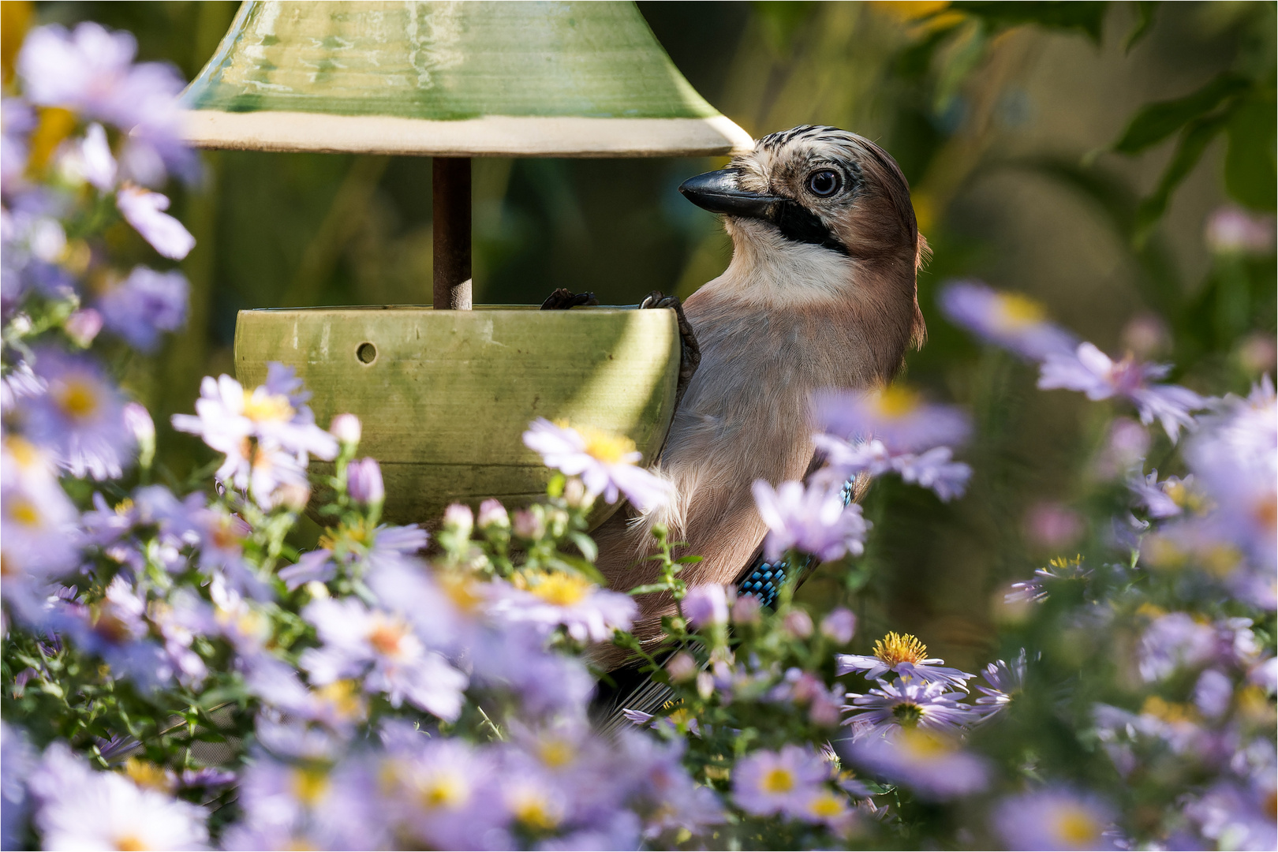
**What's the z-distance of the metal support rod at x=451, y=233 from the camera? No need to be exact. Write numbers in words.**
Fifty-seven centimetres.

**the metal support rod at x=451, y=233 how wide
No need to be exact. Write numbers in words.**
One centimetre.

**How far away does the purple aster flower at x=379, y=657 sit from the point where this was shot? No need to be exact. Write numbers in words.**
Forty-one centimetres.

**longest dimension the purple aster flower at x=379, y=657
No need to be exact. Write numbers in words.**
Four centimetres.

